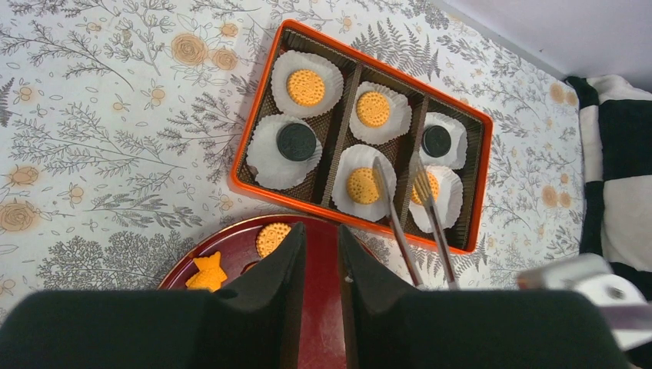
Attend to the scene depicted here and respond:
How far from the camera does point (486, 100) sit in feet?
1.795

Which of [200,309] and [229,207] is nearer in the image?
[200,309]

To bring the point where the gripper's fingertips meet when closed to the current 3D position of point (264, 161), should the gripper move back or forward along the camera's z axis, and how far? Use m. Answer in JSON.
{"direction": "forward", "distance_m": 0.227}

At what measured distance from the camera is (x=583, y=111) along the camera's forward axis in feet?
2.052

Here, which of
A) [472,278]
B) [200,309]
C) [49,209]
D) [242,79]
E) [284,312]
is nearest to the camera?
[200,309]

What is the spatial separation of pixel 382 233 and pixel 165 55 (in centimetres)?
32.7

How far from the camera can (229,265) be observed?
363 millimetres

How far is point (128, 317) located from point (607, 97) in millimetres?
809

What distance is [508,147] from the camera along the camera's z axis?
55.3 centimetres

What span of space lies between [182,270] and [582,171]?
2.289 feet

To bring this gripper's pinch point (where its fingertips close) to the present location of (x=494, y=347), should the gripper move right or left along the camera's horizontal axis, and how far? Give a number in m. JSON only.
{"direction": "right", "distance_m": 0.018}

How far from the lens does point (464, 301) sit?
0.108ft

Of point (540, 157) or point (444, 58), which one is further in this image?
point (540, 157)

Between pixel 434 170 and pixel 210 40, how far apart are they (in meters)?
0.338

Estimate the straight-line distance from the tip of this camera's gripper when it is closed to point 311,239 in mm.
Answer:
259

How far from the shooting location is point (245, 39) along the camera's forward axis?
0.408 meters

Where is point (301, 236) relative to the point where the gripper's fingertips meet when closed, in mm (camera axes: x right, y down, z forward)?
(-8, 0, -22)

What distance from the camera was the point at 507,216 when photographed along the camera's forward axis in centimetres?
53.2

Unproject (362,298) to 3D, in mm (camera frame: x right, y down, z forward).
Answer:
(7, 23, 70)

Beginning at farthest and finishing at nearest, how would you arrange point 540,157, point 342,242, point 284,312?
1. point 540,157
2. point 342,242
3. point 284,312

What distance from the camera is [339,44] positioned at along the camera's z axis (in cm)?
38.7

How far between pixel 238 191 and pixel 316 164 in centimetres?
9.5

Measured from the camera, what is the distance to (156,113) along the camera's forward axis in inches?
14.19

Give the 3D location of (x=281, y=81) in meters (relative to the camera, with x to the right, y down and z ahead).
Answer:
(-0.058, -0.131, 0.408)

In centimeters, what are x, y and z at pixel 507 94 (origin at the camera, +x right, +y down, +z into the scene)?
(31.0, -16.1, 56.7)

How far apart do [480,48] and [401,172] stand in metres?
0.297

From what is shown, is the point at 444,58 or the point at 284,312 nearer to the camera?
the point at 284,312
